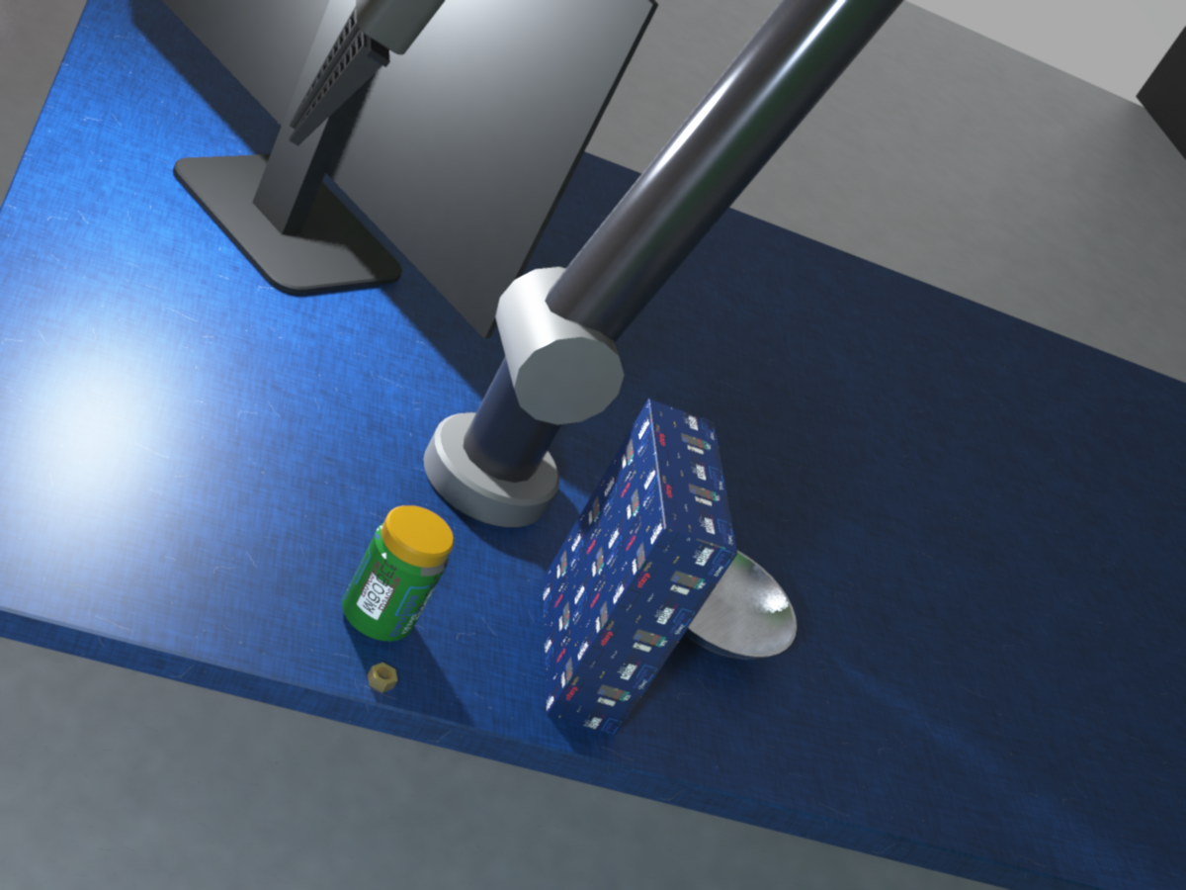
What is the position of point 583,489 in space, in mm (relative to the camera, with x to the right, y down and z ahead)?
(-9, 42, 1574)

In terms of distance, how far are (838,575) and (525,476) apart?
1.225ft

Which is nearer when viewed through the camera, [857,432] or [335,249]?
[335,249]

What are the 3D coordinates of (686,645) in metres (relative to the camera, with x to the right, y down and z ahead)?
(0.083, 0.179, 1.459)

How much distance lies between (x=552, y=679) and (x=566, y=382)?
9.89 inches

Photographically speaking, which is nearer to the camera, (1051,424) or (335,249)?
(335,249)

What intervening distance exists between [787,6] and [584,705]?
56.8cm

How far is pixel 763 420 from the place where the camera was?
182.8 centimetres

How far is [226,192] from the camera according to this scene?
5.510 ft

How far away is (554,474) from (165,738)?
69.9cm

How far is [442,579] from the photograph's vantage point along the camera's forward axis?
138.1cm

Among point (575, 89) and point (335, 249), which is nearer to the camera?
point (575, 89)

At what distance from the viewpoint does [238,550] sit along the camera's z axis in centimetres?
130.0

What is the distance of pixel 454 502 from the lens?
1.457 metres

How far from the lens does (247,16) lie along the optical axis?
5.524 ft

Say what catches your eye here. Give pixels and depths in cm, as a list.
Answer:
- monitor [412, 139]: 155.5 cm
- box [635, 568]: 122.8 cm

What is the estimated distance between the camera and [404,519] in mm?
1257

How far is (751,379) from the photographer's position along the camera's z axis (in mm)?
1889
